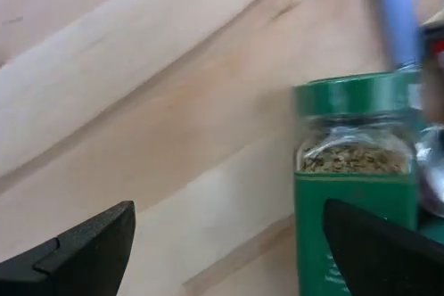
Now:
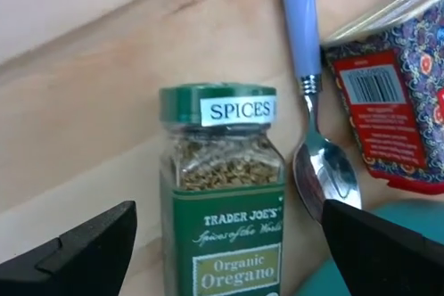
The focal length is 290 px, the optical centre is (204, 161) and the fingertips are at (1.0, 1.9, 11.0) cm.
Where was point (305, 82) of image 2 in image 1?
[404, 65]
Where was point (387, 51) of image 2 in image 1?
out of view
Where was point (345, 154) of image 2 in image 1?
out of view
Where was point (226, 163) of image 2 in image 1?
[355, 150]
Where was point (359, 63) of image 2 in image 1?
out of view
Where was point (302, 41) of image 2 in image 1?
[401, 26]
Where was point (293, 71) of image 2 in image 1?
[391, 56]
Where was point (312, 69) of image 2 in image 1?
[411, 51]
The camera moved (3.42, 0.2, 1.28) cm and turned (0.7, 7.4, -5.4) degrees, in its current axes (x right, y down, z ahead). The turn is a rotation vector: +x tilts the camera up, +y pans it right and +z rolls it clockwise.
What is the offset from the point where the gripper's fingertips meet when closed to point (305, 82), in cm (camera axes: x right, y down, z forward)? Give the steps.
Match in image 1: (404, 65)
Lens distortion: small
Corrected for the turn = (404, 65) rotated by (-0.7, -7.4, 5.4) degrees = (360, 92)
Shift in x = 360 - 305 = 55 px
Pixels from centre = 360 - 204 = 156 px
Depth = (focal length * move right - pixels from centre * move ahead) / shift = (290 * 3.42 - 156 * 1.28) / 55 = (991.8 - 199.68) / 55 = 792.12 / 55 = 14.4 cm
Right of the camera = (x - centre x) * depth / focal length = (305 - 204) * 14.4 / 290 = 5.0 cm
Down from the camera = (y - centre y) * depth / focal length = (82 - 161) * 14.4 / 290 = -3.9 cm
Offset = (right, down, depth) - fingertips = (5.0, -3.9, 14.4) - (1.0, 1.9, 11.0) = (4.0, -5.8, 3.4) cm
Between the fingers? no
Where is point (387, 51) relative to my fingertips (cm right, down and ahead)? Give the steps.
Match in image 1: out of view, so can't triangulate
Estimated depth ≈ 10.8 cm
Right of the camera = (x - centre x) * depth / focal length = (387 - 204) * 10.8 / 290 = 6.8 cm
Down from the camera = (y - centre y) * depth / focal length = (51 - 161) * 10.8 / 290 = -4.1 cm
Offset = (right, down, depth) - fingertips = (6.8, -4.1, 10.8) - (1.0, 1.9, 11.0) = (5.8, -6.0, -0.2) cm
Between the fingers? no
